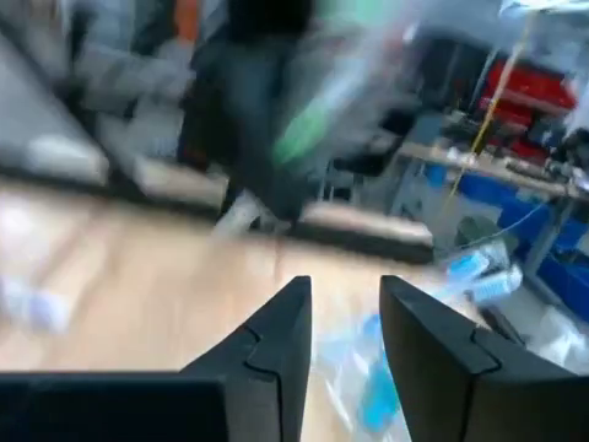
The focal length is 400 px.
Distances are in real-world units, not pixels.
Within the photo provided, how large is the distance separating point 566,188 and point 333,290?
238.4 centimetres

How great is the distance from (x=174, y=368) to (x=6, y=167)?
0.41 metres

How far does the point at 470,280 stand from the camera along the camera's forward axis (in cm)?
32.1

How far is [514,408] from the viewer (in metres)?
0.05

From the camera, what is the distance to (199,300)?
435 millimetres

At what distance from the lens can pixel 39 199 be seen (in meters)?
0.53

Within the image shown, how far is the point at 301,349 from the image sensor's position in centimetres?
7.7

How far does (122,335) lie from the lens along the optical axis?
362 mm

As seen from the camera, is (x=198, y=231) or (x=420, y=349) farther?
(x=198, y=231)

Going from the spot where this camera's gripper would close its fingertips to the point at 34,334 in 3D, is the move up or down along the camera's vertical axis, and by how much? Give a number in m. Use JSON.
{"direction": "down", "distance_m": 0.077}

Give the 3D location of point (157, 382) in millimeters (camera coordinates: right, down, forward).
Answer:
(-12, 14, 35)

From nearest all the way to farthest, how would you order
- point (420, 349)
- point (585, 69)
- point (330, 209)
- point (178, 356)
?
point (420, 349) → point (178, 356) → point (330, 209) → point (585, 69)

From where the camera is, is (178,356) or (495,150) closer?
(178,356)

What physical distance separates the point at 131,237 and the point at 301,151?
1.310ft

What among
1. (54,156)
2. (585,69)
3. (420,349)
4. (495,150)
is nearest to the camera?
(420,349)

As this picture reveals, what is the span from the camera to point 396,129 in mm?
234

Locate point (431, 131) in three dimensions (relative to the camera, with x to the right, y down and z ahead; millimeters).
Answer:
(754, -489, 2154)

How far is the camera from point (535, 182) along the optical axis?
2.26 m

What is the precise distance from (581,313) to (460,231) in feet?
3.13

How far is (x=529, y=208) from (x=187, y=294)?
323.0 centimetres

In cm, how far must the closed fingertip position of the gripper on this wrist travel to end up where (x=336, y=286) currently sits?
43.0

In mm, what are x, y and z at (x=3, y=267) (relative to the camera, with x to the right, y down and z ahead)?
(-291, 46, 400)

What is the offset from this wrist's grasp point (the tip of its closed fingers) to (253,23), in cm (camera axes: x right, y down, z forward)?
(-3.4, -11.7, 8.9)

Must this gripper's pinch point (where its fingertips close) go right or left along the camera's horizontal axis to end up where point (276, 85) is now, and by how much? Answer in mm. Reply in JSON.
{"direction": "left", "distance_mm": 22}

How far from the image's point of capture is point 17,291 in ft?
1.23

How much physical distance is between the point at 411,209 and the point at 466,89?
5.692ft

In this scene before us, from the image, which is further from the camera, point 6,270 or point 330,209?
point 330,209
